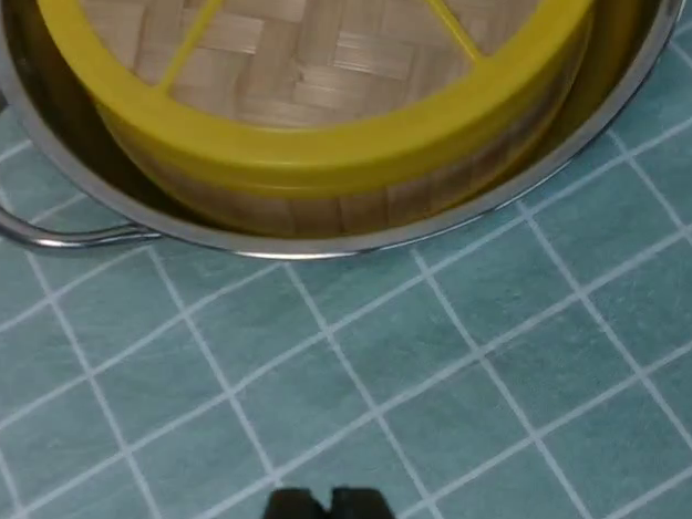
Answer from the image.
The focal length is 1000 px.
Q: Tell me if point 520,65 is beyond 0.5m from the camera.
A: Nope.
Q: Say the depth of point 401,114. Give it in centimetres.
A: 33.4cm.
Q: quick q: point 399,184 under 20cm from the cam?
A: Nope.
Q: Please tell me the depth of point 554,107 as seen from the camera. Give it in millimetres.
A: 370mm.
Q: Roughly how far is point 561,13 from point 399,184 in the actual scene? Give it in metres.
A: 0.076m.
